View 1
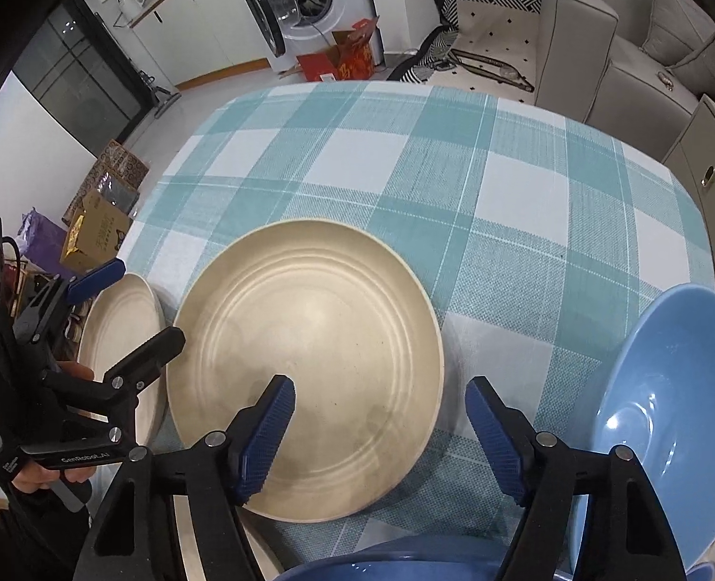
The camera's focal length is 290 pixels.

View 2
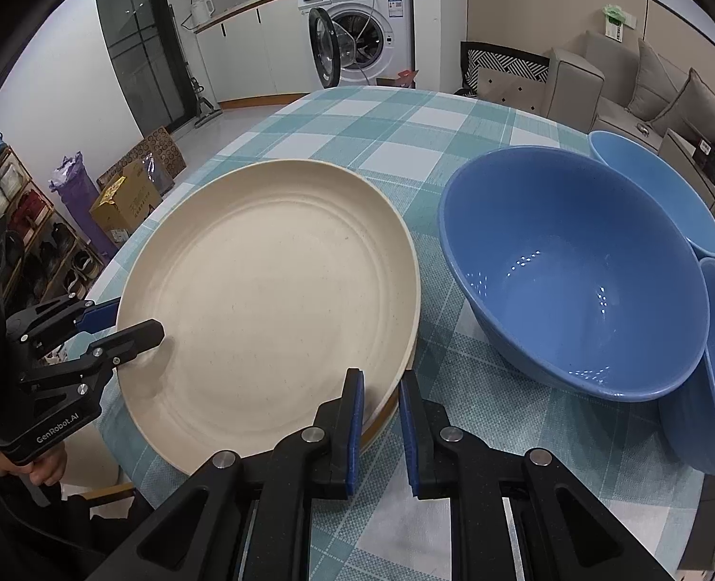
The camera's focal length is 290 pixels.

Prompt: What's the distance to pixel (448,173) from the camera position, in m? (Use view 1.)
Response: Close to 0.218 meters.

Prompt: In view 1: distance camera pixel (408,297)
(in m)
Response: The depth is 0.168 meters.

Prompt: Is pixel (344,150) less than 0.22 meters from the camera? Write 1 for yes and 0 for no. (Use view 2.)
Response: 0

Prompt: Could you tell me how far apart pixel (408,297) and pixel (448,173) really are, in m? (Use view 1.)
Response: 0.121 meters

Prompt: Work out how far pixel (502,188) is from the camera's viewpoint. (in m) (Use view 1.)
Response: Somewhere near 0.202 meters.

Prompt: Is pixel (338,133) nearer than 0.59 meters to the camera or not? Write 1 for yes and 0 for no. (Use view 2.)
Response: 1

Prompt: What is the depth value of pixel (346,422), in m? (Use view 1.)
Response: The camera is 0.167 meters from pixel (346,422).

